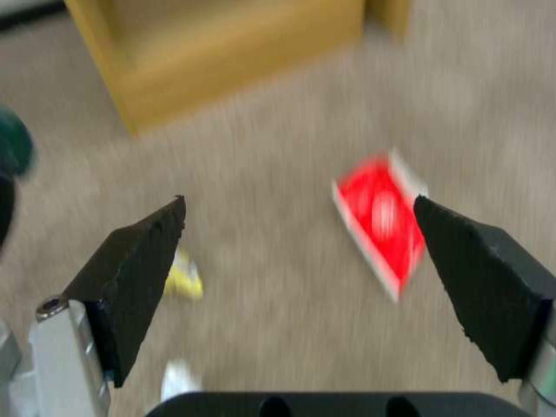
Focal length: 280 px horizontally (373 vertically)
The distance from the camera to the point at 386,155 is 55.9 cm.
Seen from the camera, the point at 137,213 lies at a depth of 53.3 cm.
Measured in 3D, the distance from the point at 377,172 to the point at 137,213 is 44.2 cm.
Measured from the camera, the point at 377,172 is 48.1 cm away.
